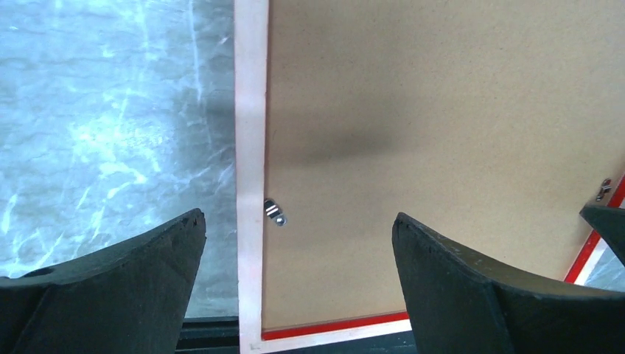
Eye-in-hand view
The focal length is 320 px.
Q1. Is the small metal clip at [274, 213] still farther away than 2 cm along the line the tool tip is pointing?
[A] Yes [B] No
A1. [A]

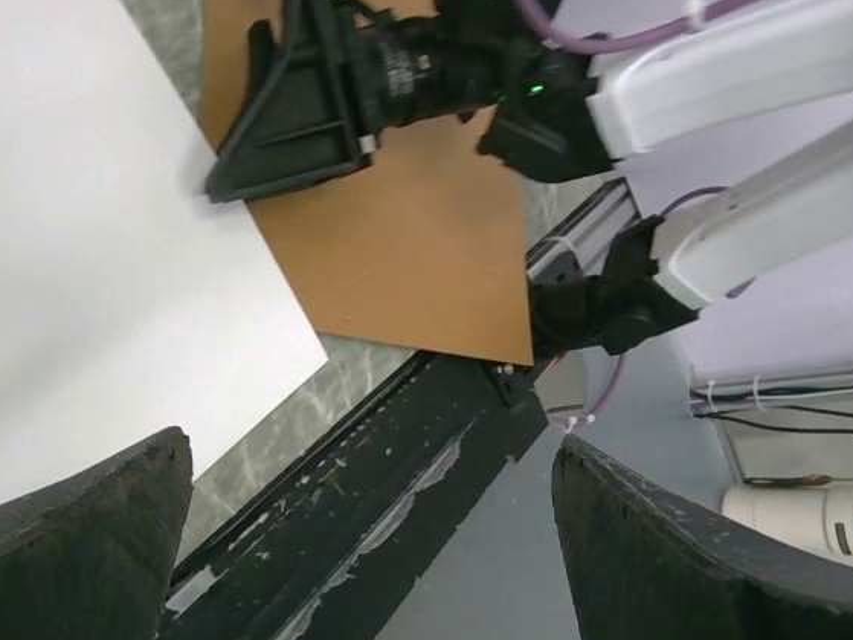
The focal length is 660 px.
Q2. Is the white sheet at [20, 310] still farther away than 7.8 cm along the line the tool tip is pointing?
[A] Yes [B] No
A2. [A]

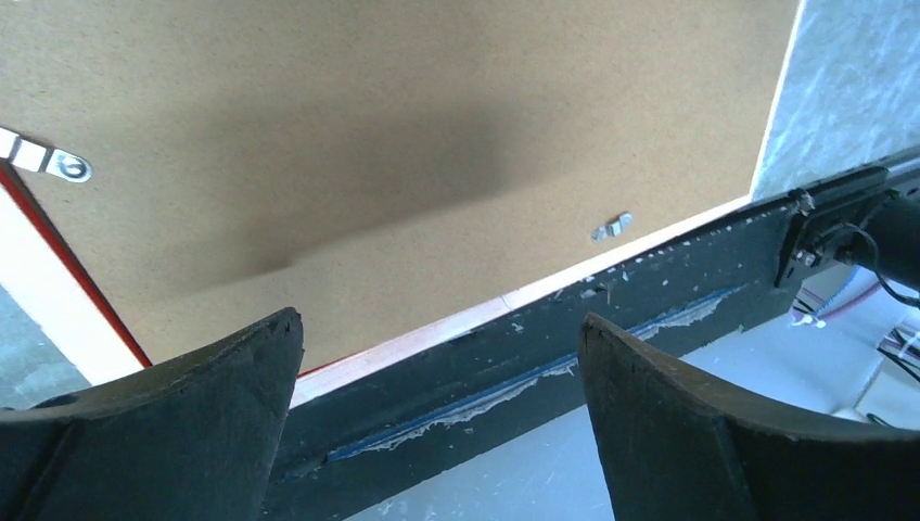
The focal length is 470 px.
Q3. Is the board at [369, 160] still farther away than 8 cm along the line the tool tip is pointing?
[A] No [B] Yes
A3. [A]

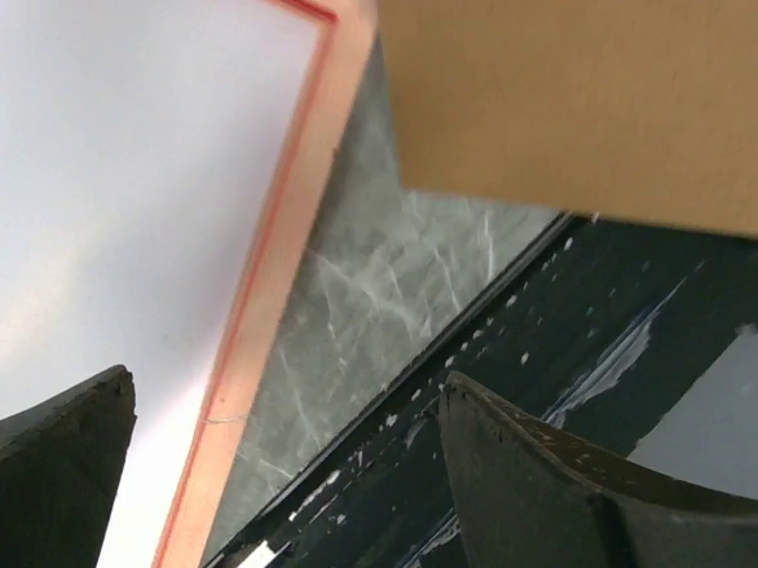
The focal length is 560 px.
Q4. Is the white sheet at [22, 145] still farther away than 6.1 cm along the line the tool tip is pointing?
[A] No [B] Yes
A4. [B]

